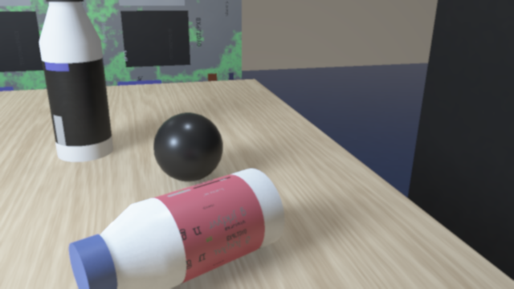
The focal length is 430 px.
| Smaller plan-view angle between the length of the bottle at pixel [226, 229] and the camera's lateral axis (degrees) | 38 |
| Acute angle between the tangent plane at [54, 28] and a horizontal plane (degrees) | 68 |
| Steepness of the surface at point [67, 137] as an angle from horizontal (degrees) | 90 |
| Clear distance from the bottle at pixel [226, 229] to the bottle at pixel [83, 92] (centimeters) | 17.0 |
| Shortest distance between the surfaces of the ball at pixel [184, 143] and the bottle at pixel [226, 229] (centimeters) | 5.5 |
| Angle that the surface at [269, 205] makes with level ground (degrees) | 60 |
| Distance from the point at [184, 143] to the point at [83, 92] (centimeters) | 11.7 |
